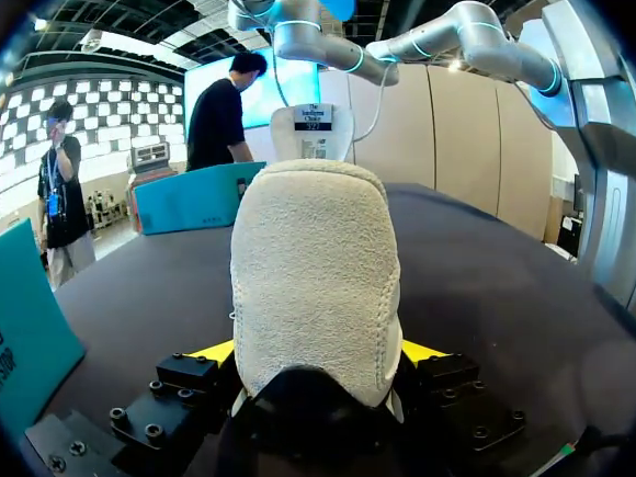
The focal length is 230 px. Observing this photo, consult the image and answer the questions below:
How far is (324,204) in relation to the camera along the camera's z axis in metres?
0.08

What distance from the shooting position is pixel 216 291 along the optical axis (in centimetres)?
23.7

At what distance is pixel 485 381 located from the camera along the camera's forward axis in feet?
0.32

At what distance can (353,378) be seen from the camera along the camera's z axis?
7.0cm

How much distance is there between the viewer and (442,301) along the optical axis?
188 millimetres

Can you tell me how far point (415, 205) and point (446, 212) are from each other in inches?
3.79

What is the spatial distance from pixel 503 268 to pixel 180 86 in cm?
805.7

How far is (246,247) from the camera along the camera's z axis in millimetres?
78

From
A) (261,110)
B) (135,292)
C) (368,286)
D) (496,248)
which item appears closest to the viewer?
(368,286)

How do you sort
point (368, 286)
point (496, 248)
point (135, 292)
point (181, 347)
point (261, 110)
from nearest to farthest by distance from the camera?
1. point (368, 286)
2. point (181, 347)
3. point (135, 292)
4. point (496, 248)
5. point (261, 110)

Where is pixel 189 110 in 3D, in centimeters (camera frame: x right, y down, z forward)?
(-97.3, -99.5, 137.2)

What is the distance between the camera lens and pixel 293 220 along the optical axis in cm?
7.6

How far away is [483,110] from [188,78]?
105.78 inches

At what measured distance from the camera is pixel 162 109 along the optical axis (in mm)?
4730

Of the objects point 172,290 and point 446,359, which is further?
point 172,290

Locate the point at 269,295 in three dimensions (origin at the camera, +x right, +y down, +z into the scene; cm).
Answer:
(-1.6, 1.9, 7.5)

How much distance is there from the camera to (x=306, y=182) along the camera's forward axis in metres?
0.08

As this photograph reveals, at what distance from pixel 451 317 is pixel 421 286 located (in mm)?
54

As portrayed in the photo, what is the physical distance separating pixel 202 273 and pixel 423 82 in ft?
7.91

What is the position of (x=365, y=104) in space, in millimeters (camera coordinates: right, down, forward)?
(459, -1314, 1967)

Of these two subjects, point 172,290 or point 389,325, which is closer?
point 389,325

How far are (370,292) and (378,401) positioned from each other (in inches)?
1.79

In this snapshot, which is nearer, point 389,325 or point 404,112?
point 389,325
